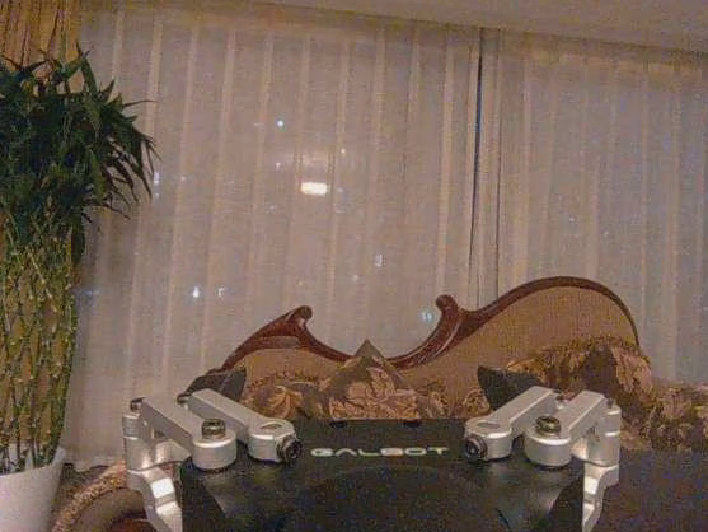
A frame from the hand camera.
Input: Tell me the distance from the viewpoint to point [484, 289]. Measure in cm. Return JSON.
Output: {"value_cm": 268.7}
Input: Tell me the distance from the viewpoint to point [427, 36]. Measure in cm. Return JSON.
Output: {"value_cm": 266.6}
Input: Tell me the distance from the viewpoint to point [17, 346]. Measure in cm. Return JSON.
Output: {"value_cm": 172.3}
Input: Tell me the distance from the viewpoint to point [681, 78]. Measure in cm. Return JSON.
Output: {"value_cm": 286.5}
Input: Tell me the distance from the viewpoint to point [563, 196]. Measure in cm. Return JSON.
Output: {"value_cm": 275.4}
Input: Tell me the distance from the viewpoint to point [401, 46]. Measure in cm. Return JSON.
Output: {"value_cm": 264.3}
